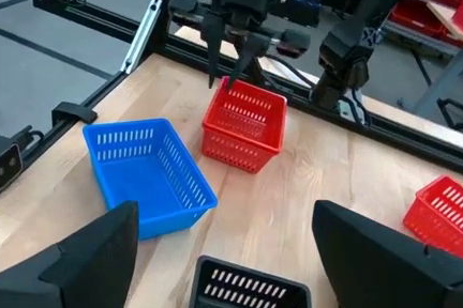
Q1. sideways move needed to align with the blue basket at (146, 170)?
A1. 7.2 centimetres to the left

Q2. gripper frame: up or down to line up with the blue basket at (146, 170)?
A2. down

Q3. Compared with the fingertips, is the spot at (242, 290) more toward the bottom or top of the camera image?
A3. bottom

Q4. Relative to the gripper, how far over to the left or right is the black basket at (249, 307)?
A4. 4.6 centimetres to the right

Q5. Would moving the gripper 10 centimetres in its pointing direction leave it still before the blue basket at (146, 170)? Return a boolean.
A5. true

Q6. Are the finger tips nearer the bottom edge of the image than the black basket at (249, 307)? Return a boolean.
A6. false

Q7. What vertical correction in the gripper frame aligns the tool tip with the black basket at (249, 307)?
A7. 21.0 centimetres down

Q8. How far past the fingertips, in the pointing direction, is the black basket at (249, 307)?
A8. approximately 17.6 centimetres

